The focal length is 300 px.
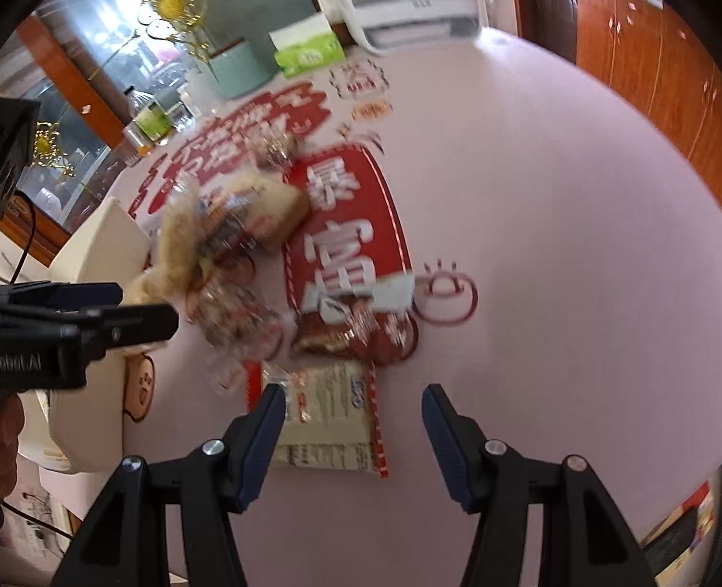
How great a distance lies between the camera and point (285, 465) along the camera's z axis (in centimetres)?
14.9

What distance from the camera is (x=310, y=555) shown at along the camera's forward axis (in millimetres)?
119

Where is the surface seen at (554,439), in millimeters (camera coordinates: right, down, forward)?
(107, 77, 121)

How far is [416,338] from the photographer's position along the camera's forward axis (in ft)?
0.558

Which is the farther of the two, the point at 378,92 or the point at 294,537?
the point at 378,92

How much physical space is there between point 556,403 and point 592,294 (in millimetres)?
78

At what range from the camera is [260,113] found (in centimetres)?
40.8

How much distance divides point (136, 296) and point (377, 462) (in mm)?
255

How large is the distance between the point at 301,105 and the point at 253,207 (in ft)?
0.822

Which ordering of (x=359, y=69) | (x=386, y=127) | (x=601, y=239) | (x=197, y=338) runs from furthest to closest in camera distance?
1. (x=359, y=69)
2. (x=386, y=127)
3. (x=197, y=338)
4. (x=601, y=239)

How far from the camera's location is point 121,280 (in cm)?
24.6

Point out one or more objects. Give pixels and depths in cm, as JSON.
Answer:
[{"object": "flat white packet", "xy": [326, 417], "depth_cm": 14.6}]

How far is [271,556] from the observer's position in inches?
4.80

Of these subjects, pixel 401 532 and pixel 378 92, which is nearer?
pixel 401 532

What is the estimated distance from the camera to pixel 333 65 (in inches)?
17.85

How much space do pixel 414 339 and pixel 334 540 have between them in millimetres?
130

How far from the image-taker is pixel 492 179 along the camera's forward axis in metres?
0.214

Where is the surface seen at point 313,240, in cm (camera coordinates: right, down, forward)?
(-3.7, -4.2, 22.8)
